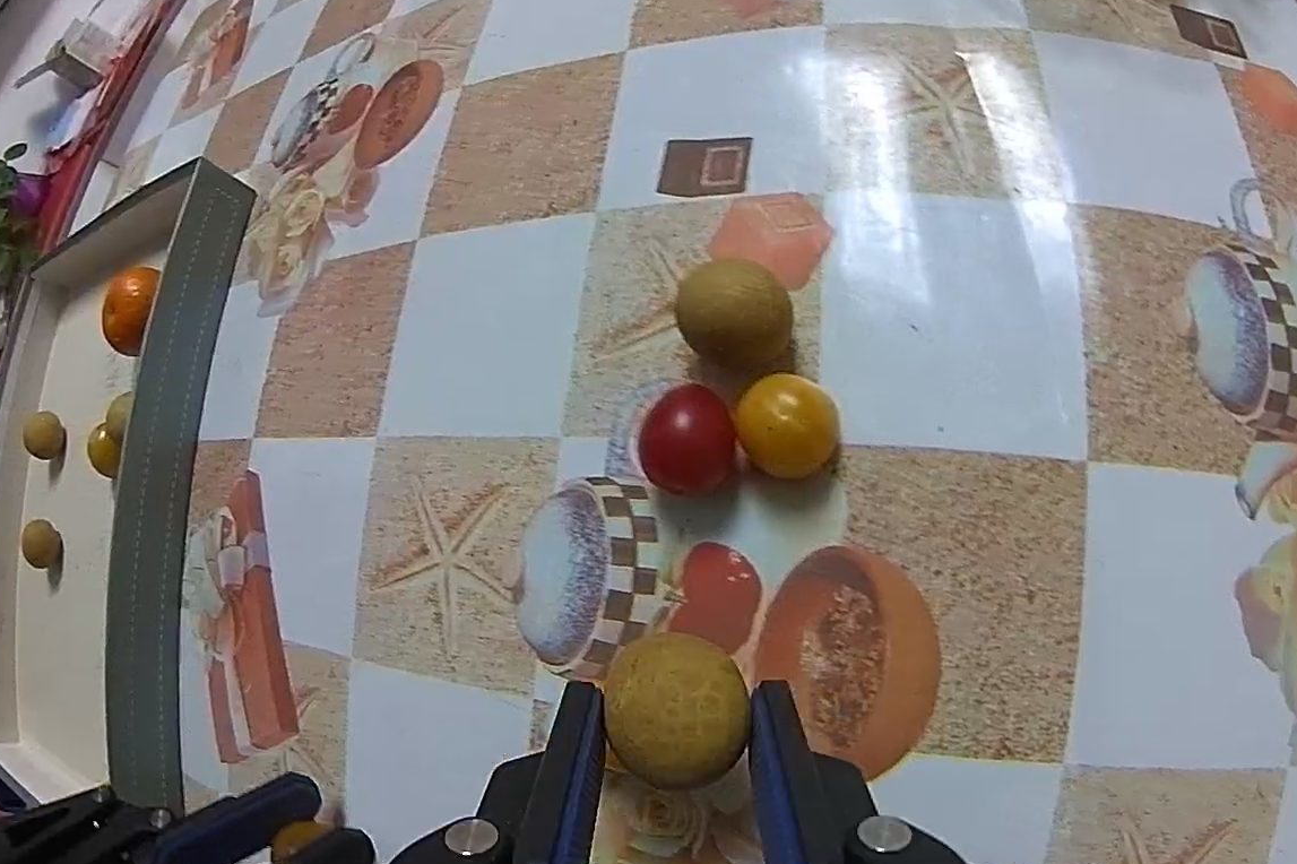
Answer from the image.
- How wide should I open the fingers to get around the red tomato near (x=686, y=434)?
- approximately 2.1 cm
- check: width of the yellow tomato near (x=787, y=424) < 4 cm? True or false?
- true
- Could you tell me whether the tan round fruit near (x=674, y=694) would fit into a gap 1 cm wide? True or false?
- false
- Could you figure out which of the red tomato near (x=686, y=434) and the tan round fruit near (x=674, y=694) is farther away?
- the red tomato
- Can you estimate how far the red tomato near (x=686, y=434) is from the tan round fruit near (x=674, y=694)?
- approximately 5.7 cm
